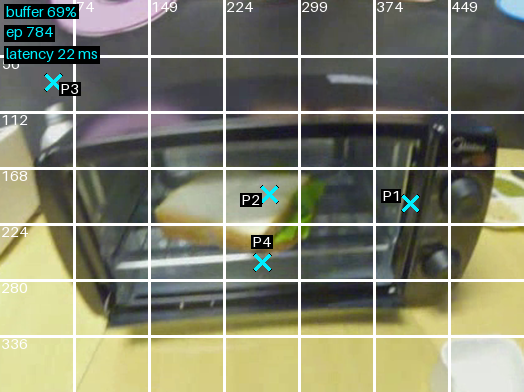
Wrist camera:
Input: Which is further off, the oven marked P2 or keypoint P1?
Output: The oven marked P2.
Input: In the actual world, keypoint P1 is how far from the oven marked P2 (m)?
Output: Approximately 0.116 meters.
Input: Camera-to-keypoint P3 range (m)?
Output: Approximately 0.703 meters.
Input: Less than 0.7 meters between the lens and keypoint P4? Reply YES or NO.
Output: YES.
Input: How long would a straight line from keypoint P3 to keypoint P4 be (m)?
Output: Approximately 0.647 meters.
